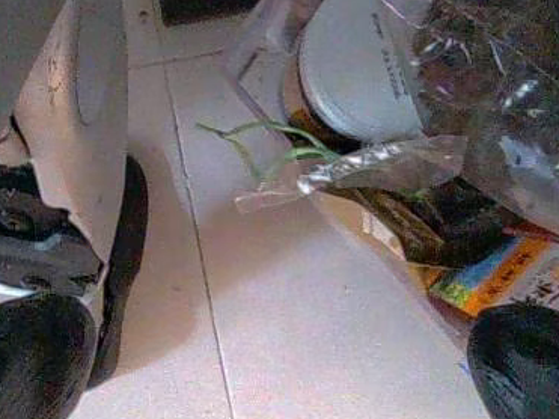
### Depth estimate for the tiled floor near (329, 412), please.
a) 175.3 cm
b) 316.6 cm
c) 53.7 cm
d) 97.1 cm
c

### Depth estimate for the spot at (6, 360), please.
a) 3.2 cm
b) 7.0 cm
b

### Depth estimate for the spot at (546, 391), please.
a) 15.3 cm
b) 8.2 cm
c) 28.5 cm
b

### Depth estimate for the spot at (410, 418), please.
a) 29.5 cm
b) 16.2 cm
c) 53.9 cm
c

### Depth estimate for the spot at (47, 407), please.
a) 53.6 cm
b) 28.7 cm
c) 15.3 cm
d) 8.2 cm
d

### Depth estimate for the spot at (246, 312), please.
a) 89.5 cm
b) 33.4 cm
c) 54.7 cm
c

